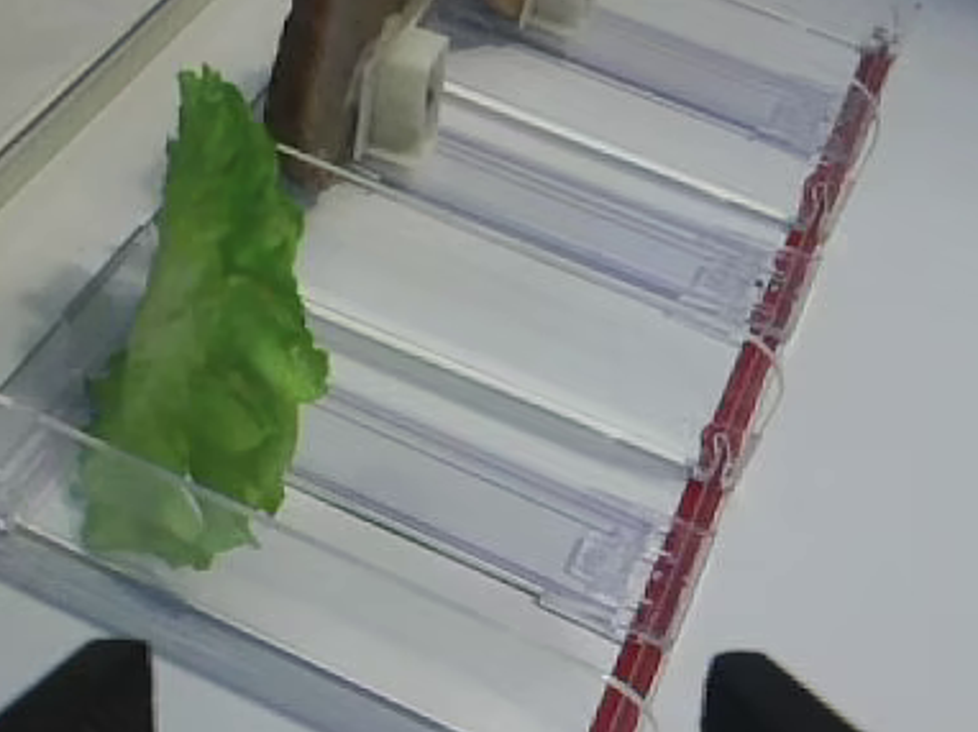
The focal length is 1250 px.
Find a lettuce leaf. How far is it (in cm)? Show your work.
Pixel: (213, 377)
Edges: (161, 556), (275, 152)
Size in the image = sqrt((275 - 161)^2 + (556 - 152)^2) = 420 px
Physical size: about 10.1 cm
Depth = focal length * physical size / size in the image = 1250 * 10.1 / 420 = 30.1 cm
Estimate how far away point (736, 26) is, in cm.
48.7
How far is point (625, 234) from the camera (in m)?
0.411
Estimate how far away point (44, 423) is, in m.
0.328
